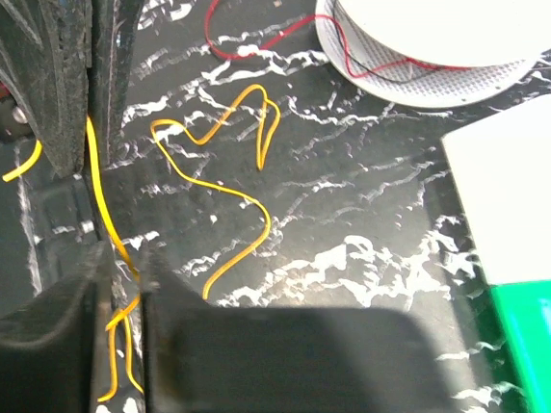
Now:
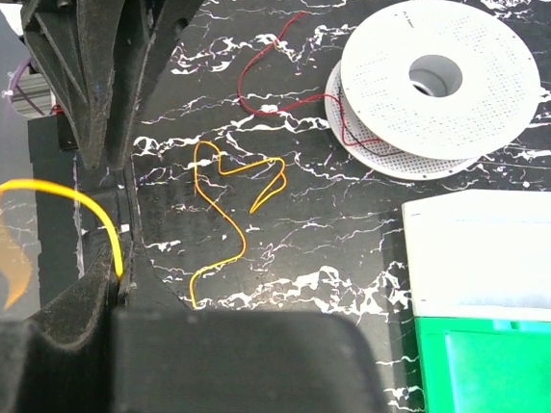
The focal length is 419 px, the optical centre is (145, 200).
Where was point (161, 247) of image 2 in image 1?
[135, 245]
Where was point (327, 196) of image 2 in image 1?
[339, 146]
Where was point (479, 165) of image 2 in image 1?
[535, 73]
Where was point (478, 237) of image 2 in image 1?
out of view
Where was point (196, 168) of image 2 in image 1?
[168, 139]
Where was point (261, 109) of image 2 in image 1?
[237, 52]
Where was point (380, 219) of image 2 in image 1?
[414, 163]
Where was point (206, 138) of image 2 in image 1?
[175, 100]
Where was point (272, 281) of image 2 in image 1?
[284, 266]
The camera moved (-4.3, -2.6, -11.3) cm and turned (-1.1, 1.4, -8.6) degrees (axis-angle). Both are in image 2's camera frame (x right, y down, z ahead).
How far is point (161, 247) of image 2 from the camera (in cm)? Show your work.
In image 1: (135, 245)
Lens distortion: small
With the camera's turn undone = (135, 245) rotated by (1.1, -1.4, 8.6) degrees = (119, 234)
Parallax in x = 119 - 161 = -42 px
Pixels from centre = 119 - 145 = -26 px
Depth = (focal length * move right - pixels from centre * move ahead) / parallax = (419 * (-4.3) - (-26) * (-11.3)) / (-42) = (-1801.7 - 293.8) / (-42) = -2095.5 / (-42) = 49.9 cm
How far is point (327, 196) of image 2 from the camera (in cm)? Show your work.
In image 1: (339, 146)
Lens distortion: small
With the camera's turn undone = (339, 146) rotated by (1.1, -1.4, 8.6) degrees = (334, 167)
Parallax in y = 167 - 196 = -29 px
Pixels from centre = 167 - 200 = -33 px
Depth = (focal length * move down - pixels from centre * move ahead) / parallax = (419 * (-2.6) - (-33) * (-11.3)) / (-29) = (-1089.4 - 372.9) / (-29) = -1462.3 / (-29) = 50.4 cm
